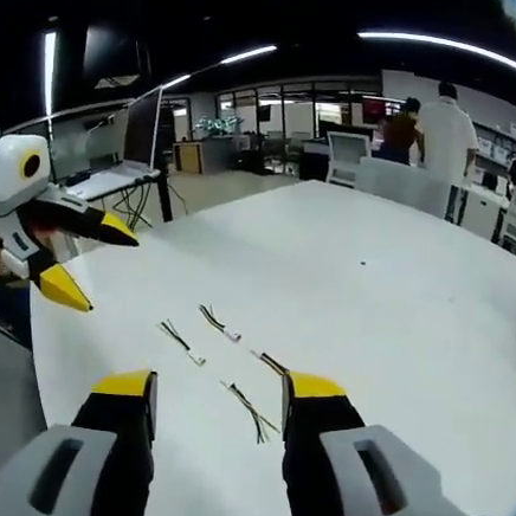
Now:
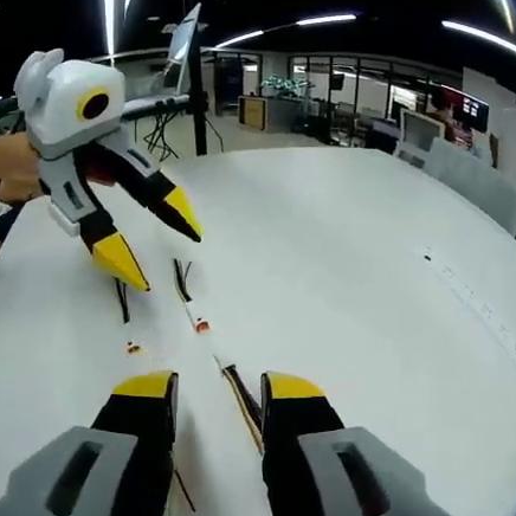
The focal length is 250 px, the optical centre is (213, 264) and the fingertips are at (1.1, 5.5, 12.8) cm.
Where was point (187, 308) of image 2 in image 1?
[224, 331]
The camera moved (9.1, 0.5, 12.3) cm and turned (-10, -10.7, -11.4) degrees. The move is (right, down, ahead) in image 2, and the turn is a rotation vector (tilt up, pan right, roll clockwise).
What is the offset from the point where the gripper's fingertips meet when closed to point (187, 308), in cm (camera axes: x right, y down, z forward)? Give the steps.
Same point in image 1: (224, 331)
Lens distortion: small
Corrected for the turn = (224, 331) rotated by (10, 10.7, 11.4) degrees = (261, 292)
Parallax in x = 261 − 187 = 74 px
Pixels from centre = 261 − 213 = 48 px
Depth = (focal length × move right − pixels from centre × move ahead) ÷ parallax = (250 × 9.1 − 48 × 12.3) ÷ 74 = (2275 − 590.4) ÷ 74 = 1684.6 ÷ 74 = 22.8 cm
Right of the camera = (x − centre x) × depth ÷ focal length = (187 − 213) × 22.8 ÷ 250 = -2.4 cm
Down from the camera = (y − centre y) × depth ÷ focal length = (308 − 264) × 22.8 ÷ 250 = 4.0 cm
From the fingertips = (right, down, depth) − fingertips = (-2.4, 4.0, 22.8) − (1.1, 5.5, 12.8) = (-3.5, -1.5, 10.0) cm
If I closed now, would that point be between the fingertips? no
